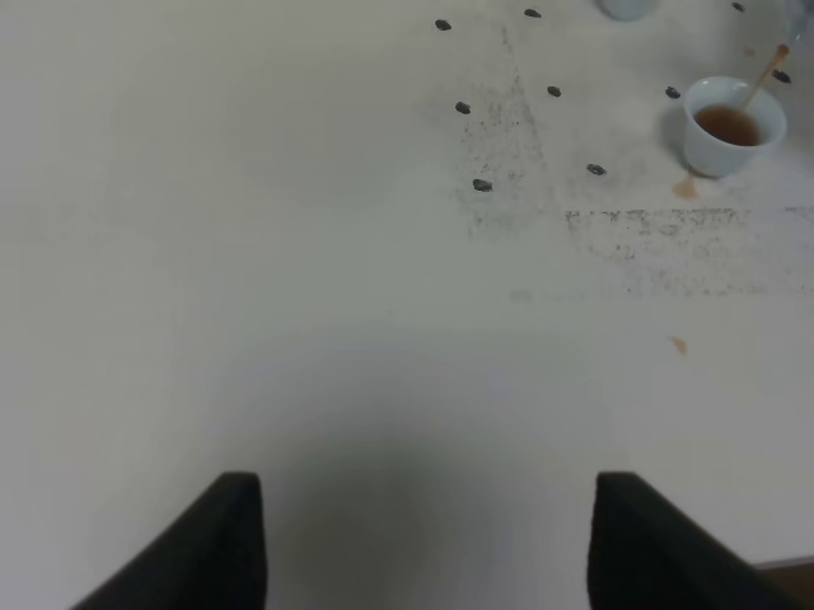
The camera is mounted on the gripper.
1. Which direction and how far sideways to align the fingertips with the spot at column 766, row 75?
0.202 m right
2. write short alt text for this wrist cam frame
A mostly bare white tabletop with a small white cup of brown liquid near the top right and two dark gripper fingers at the bottom.
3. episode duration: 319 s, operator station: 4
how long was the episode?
The episode lasted 319 s.
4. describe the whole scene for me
The camera looks over a pale, mostly empty tabletop with two dark gripper fingers at the bottom edge. Near the top right there's a white cup holding brown liquid and a thin brown stick-like item, with part of another pale round object at the top edge. Small dark oval marks, speckled black smudges and a few brownish spots are scattered on the surface around that side.
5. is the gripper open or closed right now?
Open, with nothing between the fingers.
